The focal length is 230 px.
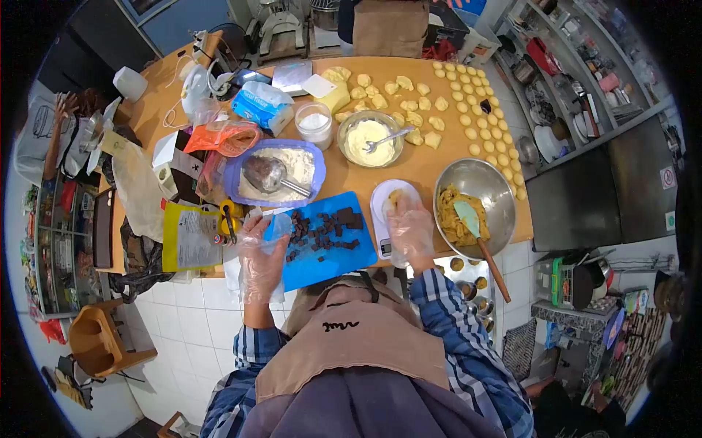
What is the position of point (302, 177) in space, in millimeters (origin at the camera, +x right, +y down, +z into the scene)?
(-119, -106, 536)

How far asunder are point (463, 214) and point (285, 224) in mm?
451

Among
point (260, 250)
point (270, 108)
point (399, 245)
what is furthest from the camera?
point (270, 108)

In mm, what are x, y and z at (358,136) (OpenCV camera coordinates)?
(19, -233, 591)

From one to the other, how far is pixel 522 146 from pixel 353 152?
1590 millimetres

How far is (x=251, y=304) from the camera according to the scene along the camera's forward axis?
31.1cm

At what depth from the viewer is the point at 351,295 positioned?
0.466 metres

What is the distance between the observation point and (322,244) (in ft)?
1.842

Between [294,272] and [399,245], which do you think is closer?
[399,245]

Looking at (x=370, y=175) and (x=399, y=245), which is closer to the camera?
(x=399, y=245)

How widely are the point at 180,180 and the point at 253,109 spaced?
0.285m

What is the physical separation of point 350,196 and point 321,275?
0.220 m

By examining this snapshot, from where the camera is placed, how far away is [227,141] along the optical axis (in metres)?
0.436

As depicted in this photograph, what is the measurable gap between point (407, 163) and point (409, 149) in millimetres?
43

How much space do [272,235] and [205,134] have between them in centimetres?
29.8

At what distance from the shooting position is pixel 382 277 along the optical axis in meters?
1.264

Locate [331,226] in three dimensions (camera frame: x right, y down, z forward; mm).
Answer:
(-51, 16, 571)

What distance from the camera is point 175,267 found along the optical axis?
0.375 m

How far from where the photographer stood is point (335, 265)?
1.829 feet

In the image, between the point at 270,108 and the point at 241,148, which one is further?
the point at 270,108

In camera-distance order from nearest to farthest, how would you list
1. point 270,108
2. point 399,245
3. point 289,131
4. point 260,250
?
point 260,250 < point 399,245 < point 270,108 < point 289,131

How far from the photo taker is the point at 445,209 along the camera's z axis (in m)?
0.583

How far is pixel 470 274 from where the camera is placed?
2.713 feet
